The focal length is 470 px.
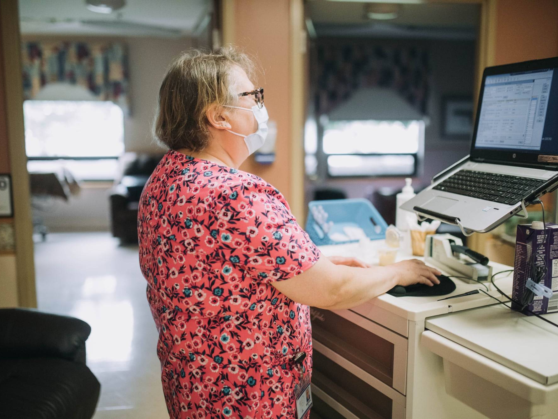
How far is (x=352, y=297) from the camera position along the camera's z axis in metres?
1.10

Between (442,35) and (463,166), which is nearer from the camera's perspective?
(463,166)

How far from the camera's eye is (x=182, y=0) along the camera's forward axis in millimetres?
4679

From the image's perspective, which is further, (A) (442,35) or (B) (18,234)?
(A) (442,35)

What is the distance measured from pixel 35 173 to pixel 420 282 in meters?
5.49

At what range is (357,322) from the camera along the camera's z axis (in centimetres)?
131

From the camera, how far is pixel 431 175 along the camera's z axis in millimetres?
6403

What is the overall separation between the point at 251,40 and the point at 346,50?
12.4ft

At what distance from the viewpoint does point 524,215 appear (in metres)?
1.06

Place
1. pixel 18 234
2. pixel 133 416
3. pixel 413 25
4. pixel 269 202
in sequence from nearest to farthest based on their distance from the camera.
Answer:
pixel 269 202 → pixel 133 416 → pixel 18 234 → pixel 413 25

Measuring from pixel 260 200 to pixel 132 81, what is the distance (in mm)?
6211

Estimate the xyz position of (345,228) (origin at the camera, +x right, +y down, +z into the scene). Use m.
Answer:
(0.27, 0.08, 1.87)

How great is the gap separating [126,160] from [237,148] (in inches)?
207

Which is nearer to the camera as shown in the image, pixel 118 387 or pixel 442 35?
pixel 118 387

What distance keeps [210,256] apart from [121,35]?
20.7 ft

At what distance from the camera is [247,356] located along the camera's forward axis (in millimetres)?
1034

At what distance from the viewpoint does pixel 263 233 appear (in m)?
0.93

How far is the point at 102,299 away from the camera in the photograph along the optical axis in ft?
12.1

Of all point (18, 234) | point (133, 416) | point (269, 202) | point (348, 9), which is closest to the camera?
point (269, 202)

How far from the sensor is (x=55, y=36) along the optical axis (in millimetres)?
6339

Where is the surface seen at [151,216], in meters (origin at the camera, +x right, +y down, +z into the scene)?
(-0.28, 0.02, 1.03)

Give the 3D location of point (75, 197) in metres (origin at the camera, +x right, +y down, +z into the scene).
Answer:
(-2.80, -0.17, 6.46)

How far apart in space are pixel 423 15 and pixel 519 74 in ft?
13.3
